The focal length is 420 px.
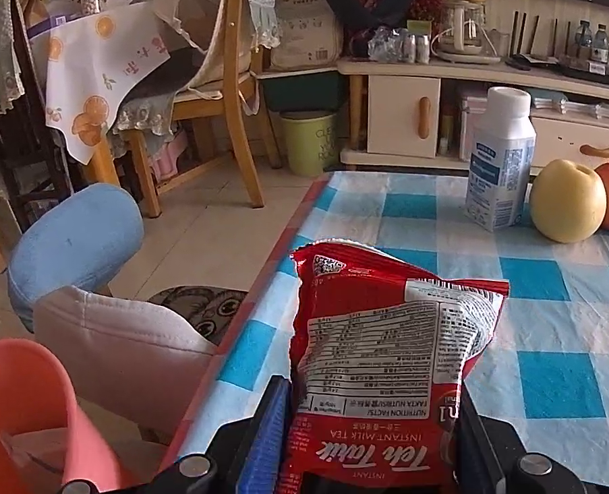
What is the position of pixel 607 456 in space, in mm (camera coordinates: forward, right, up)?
(166, 168, -118)

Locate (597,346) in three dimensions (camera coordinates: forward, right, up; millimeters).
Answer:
(235, 206, -69)

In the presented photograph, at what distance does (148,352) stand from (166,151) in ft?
5.054

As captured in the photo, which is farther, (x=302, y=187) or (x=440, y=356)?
(x=302, y=187)

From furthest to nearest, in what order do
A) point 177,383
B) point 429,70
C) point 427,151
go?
point 427,151
point 429,70
point 177,383

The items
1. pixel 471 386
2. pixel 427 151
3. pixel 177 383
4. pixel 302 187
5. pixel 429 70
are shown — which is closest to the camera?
pixel 471 386

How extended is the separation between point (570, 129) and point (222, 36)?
3.819 ft

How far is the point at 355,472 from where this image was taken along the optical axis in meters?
0.092

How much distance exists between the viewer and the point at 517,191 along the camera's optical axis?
351mm

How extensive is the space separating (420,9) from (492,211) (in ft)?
4.194

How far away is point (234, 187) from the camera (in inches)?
63.96

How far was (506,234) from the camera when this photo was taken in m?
0.365

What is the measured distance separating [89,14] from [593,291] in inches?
54.30

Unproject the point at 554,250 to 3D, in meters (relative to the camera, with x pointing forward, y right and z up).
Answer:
(0.337, 0.231, 0.000)

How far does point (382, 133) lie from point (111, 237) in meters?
1.053

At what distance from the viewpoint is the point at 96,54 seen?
101.1 centimetres

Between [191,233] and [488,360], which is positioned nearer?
[488,360]

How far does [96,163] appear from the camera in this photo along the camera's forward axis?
1.161m

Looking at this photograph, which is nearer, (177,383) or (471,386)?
(471,386)

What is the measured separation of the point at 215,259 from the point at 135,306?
3.077ft

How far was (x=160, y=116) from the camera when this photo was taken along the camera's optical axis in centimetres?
126.1

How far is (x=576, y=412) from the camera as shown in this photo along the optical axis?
0.644 ft

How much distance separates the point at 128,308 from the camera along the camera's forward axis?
30.9cm
